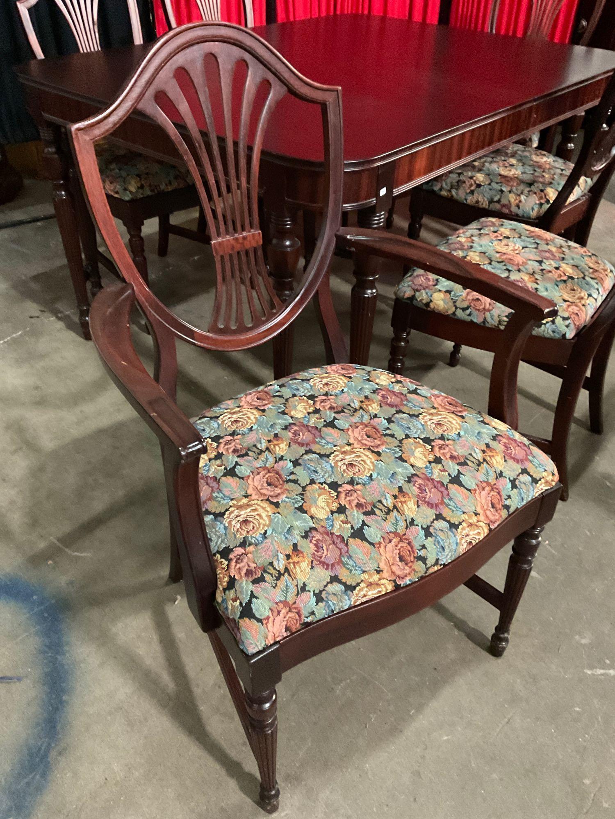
How wide is the chair back rail at pixel (220, 170) from the gripper's point of view? ~1.6 ft
If I'm looking through this camera, how far away is the chair arm rest at pixel (447, 270)? ~4.6 ft
How far away does the chair back rail at pixel (220, 170) sit from the point where this was shot? ~4.6 ft
Wider than 0.3 ft? I mean the curved chair arm at pixel (171, 445). Nope
In this picture, how far from the camera is the curved chair arm at pixel (171, 445)? ~3.5 ft
